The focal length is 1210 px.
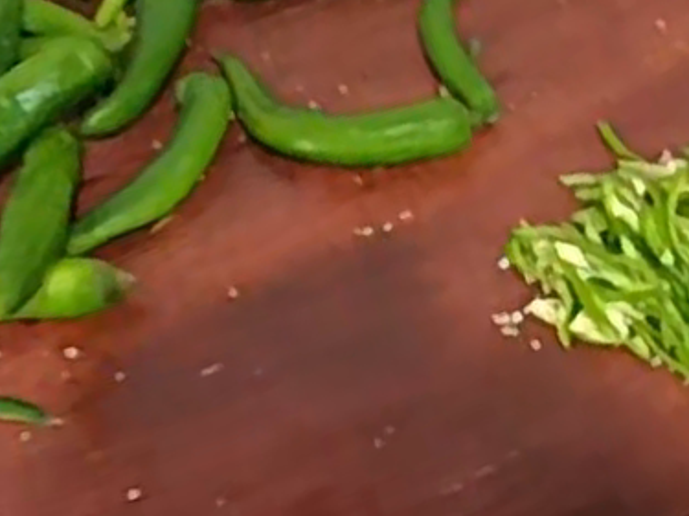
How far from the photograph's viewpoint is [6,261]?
39.8 centimetres

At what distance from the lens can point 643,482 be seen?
0.393 meters

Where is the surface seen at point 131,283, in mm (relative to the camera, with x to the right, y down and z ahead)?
(-76, 9, 437)

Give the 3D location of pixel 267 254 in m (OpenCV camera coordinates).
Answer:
(-0.029, -0.001, 0.455)

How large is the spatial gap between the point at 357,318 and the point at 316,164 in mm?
74

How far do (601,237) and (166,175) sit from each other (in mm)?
167

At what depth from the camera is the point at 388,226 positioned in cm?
45.9

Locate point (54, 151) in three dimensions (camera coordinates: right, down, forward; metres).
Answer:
(-0.111, -0.041, 0.464)

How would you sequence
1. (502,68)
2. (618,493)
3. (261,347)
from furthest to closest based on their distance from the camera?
(502,68), (261,347), (618,493)

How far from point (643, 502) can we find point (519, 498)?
0.132ft

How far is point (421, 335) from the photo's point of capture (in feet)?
1.418

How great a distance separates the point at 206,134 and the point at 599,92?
160mm

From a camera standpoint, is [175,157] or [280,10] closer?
[175,157]

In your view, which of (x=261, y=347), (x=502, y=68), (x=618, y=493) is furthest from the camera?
(x=502, y=68)

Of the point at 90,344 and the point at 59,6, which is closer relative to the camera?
the point at 90,344

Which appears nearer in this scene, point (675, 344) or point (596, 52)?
point (675, 344)

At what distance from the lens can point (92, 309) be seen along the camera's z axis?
0.437m

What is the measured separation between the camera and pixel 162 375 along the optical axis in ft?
1.400

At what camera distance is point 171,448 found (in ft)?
1.352

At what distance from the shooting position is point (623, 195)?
1.431 feet

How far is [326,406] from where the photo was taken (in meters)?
0.419

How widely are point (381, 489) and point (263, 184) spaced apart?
0.451 feet
